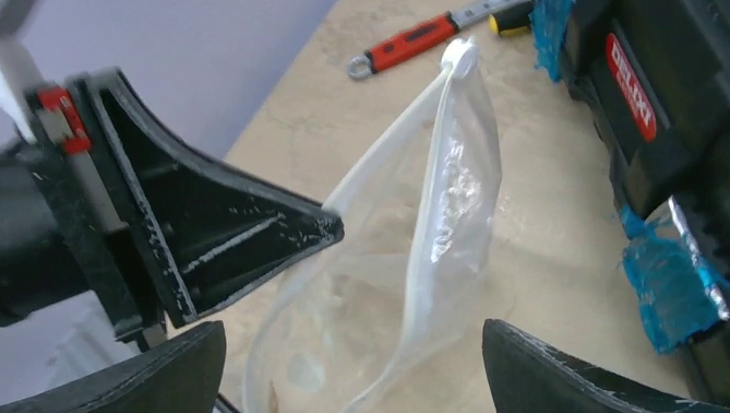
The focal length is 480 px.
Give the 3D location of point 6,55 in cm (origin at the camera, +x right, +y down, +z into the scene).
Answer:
(-10.6, -4.5, 13.7)

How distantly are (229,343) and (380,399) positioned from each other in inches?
6.66

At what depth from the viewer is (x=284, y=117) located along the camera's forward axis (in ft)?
1.92

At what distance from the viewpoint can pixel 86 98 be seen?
0.15 m

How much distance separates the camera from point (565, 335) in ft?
1.21

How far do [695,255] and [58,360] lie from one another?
24.29 inches

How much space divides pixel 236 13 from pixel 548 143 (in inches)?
15.10

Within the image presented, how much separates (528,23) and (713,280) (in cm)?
35.3

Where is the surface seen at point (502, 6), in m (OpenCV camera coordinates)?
(0.150, -0.219, 0.523)

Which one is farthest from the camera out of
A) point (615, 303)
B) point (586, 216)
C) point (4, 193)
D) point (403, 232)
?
point (403, 232)

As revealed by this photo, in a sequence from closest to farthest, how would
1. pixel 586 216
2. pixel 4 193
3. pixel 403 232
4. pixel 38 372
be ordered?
pixel 4 193
pixel 586 216
pixel 403 232
pixel 38 372

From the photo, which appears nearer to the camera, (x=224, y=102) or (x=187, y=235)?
(x=187, y=235)

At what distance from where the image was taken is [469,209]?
0.721ft

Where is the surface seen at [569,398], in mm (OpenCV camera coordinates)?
(37, 35, 86)

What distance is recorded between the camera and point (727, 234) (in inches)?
8.84

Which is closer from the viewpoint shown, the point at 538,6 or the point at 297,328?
the point at 538,6

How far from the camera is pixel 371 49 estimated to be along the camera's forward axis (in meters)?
0.56

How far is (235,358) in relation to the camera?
46.5cm

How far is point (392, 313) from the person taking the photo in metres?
0.43

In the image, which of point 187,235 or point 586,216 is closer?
point 187,235

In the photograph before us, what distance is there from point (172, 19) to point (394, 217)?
32.0 cm

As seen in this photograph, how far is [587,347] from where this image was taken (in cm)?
36.1

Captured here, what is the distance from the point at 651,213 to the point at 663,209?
0.01 metres
